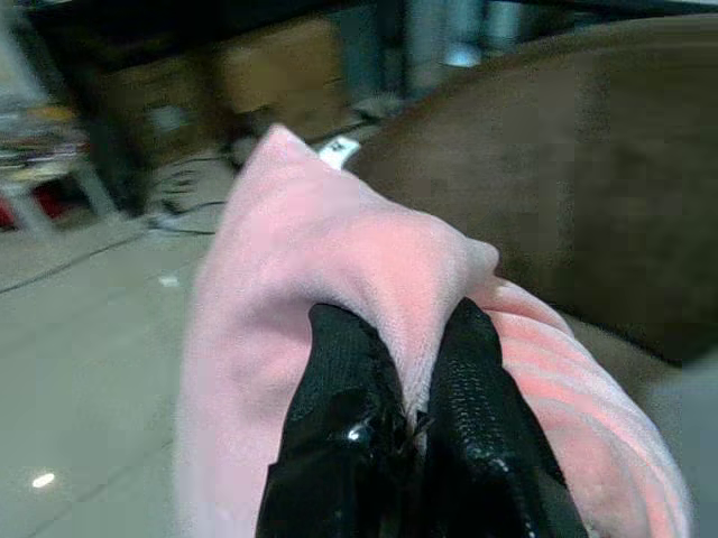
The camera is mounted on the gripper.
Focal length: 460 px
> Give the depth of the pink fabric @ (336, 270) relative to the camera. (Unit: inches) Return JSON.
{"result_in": 3.2}
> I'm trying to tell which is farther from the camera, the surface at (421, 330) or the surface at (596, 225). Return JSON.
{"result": "surface at (596, 225)"}
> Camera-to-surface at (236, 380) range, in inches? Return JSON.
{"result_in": 4.8}
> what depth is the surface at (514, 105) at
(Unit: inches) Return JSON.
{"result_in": 22.0}
